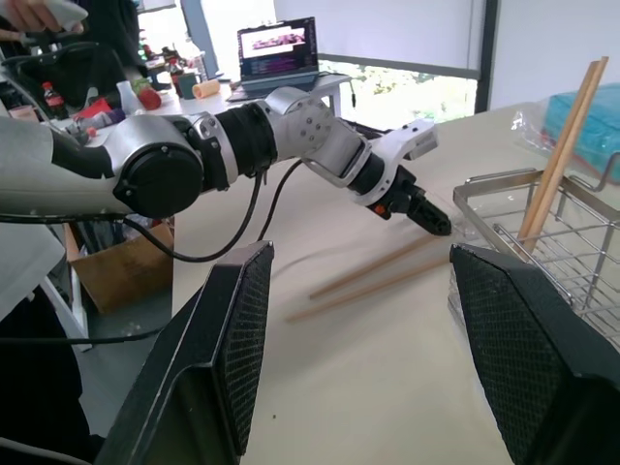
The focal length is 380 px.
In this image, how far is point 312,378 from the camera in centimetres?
34.4

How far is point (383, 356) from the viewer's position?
0.353m

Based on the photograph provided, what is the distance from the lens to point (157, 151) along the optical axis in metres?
0.273

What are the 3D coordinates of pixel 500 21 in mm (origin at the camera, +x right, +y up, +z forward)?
(522, 560, 1004)

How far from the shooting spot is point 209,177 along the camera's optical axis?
0.321 metres

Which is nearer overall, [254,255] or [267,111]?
[254,255]

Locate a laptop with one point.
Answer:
(279, 49)

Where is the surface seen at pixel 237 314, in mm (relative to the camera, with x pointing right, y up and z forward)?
(-12, -15, 69)

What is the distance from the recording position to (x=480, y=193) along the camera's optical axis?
0.306m

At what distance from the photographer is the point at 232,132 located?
32.4cm

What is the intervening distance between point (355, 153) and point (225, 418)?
34.8 cm

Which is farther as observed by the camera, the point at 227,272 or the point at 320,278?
the point at 320,278

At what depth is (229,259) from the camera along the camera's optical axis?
3.25 inches

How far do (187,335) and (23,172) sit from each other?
25.0 cm

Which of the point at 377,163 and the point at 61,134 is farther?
the point at 377,163

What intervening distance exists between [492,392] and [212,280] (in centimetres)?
6.1

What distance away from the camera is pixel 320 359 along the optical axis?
360mm

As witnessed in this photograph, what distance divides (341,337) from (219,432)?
325mm
